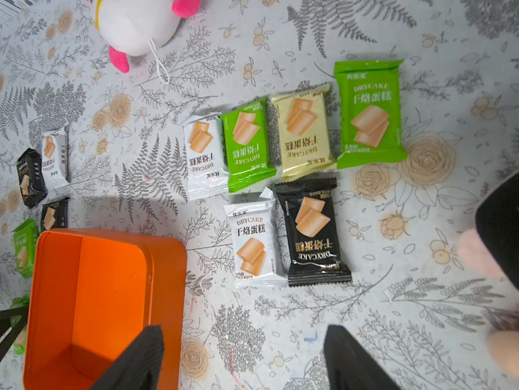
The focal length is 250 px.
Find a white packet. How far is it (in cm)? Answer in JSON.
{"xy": [208, 174], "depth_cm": 26.5}
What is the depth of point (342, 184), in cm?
22.3
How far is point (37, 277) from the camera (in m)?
0.304
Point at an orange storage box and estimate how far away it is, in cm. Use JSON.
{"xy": [108, 284], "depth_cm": 32.5}
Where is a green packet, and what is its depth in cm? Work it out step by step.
Position in the image: (368, 79)
Edge pixels: (369, 60), (372, 162)
Apparent size = sqrt((372 - 369)^2 + (162 - 60)^2) = 102 px
Actual size: about 8.0 cm
Distance from the camera = focal length * actual size / apparent size = 250 * 8.0 / 102 = 19.6 cm
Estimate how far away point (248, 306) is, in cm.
24.9
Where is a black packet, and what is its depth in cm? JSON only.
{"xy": [318, 266], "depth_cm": 21.2}
